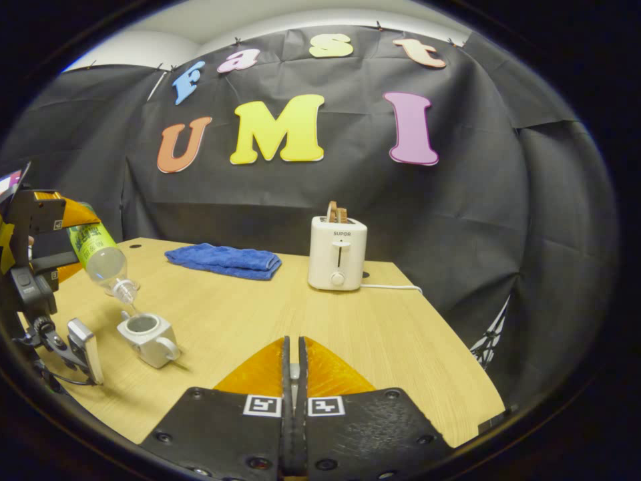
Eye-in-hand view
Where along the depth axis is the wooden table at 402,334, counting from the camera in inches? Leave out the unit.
12.0
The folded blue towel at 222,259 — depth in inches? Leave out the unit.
22.3
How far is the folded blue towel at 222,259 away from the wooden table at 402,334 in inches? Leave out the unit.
20.1
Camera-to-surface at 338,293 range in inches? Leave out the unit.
19.0
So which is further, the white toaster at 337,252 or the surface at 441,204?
surface at 441,204
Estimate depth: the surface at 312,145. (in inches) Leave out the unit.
25.7
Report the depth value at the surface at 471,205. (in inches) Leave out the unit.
22.4
